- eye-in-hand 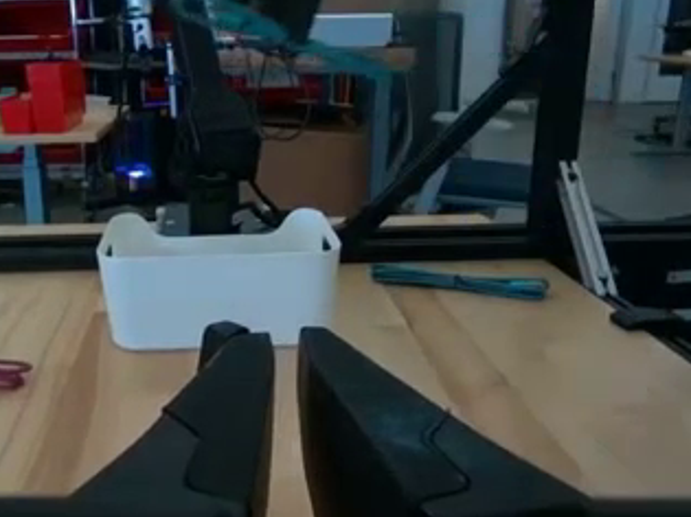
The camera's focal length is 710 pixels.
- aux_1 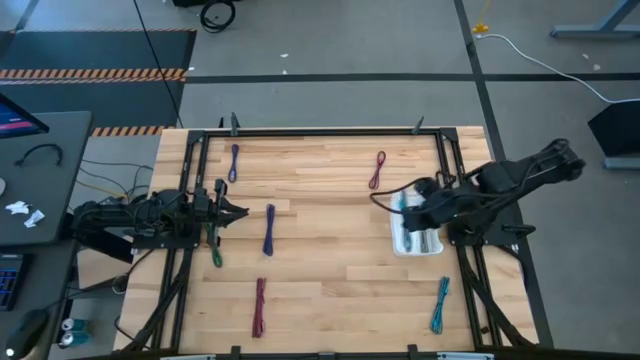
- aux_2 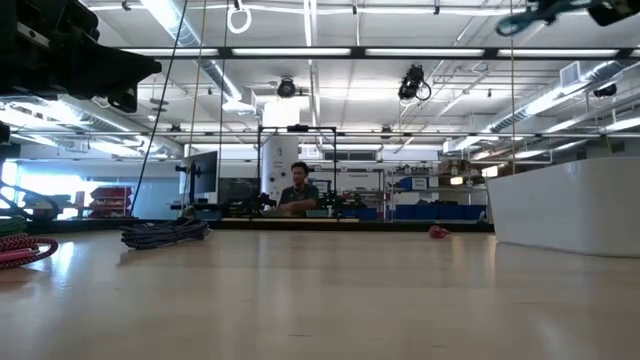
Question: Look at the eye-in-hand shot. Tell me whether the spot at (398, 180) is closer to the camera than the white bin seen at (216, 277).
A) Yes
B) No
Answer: B

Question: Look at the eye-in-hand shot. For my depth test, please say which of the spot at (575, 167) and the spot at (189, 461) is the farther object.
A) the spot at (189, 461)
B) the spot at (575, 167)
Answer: B

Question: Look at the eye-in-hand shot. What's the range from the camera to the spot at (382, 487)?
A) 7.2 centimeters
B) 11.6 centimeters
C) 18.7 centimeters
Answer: A

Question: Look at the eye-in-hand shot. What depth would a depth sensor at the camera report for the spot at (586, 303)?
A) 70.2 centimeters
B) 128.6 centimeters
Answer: A

